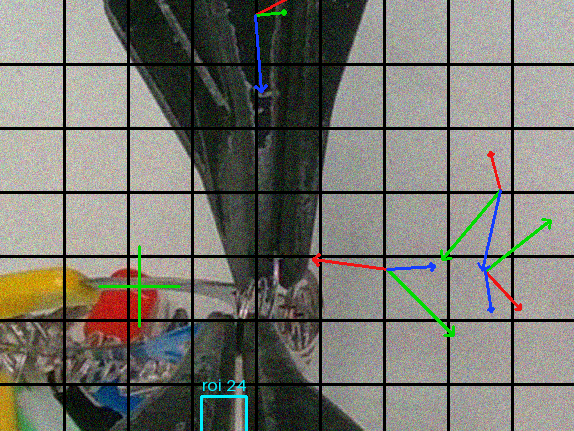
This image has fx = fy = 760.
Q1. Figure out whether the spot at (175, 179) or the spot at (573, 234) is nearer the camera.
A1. The spot at (175, 179)

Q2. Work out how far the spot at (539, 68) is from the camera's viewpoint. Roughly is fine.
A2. 48 centimetres

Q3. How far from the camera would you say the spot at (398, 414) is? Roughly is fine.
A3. 37 centimetres

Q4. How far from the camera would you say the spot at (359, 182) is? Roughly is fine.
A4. 40 centimetres

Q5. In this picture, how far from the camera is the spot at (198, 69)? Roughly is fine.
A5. 16 centimetres

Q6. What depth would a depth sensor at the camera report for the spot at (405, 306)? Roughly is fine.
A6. 39 centimetres

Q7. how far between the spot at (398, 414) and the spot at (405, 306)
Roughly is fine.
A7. 5 centimetres

